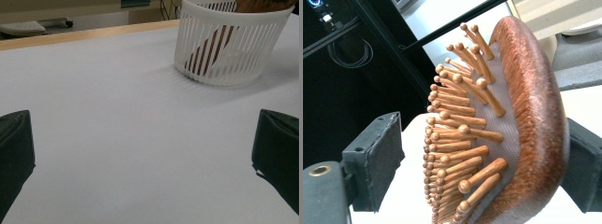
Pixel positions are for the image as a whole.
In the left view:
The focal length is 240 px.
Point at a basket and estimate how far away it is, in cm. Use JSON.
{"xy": [227, 44], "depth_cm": 26.7}
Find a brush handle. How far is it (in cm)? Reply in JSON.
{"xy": [207, 51], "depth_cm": 28.1}
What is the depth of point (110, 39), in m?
0.42
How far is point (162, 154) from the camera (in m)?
0.21
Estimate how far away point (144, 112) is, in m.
0.26
